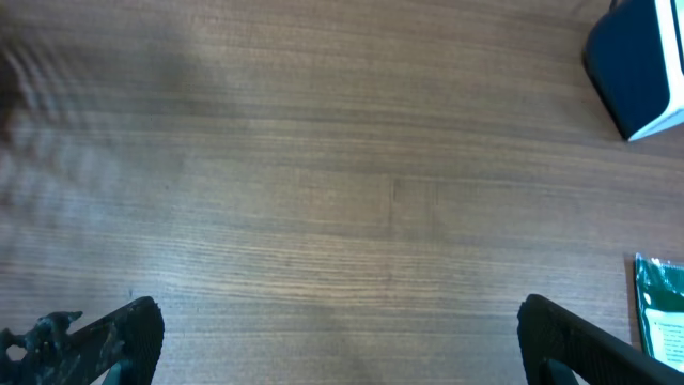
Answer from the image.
From the end effector fingertips to the package near 658,274 it is 34.0 cm.
